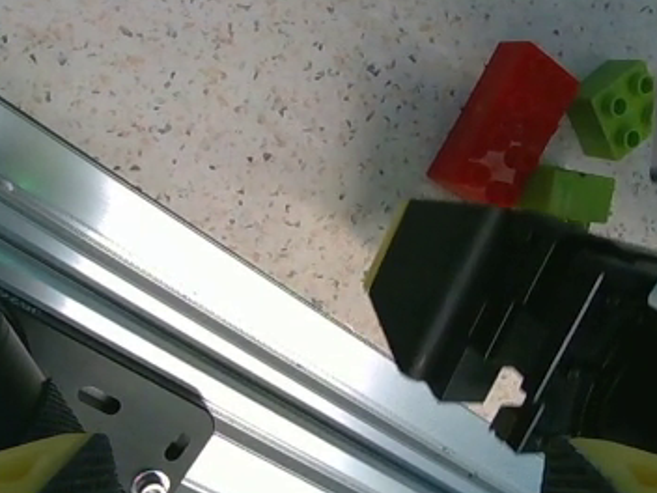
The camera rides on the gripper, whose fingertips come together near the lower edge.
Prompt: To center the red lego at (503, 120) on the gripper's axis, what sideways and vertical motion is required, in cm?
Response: Right by 6.6 centimeters, then down by 2.5 centimeters

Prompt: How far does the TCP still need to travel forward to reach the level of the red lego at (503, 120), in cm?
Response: 19.9 centimeters

